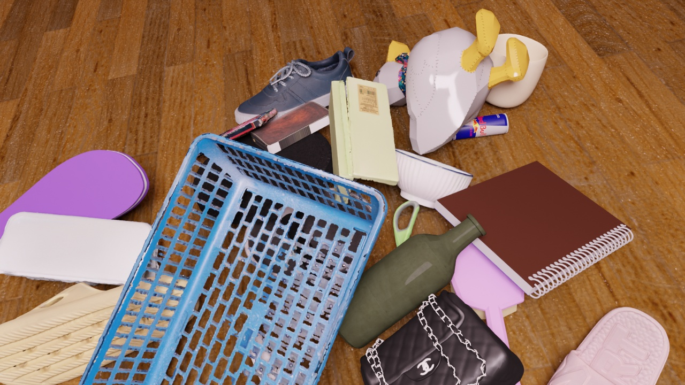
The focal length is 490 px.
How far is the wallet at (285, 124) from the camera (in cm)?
79.6
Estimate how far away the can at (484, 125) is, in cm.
79.5
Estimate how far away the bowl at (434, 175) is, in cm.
70.7
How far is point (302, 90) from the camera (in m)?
0.820
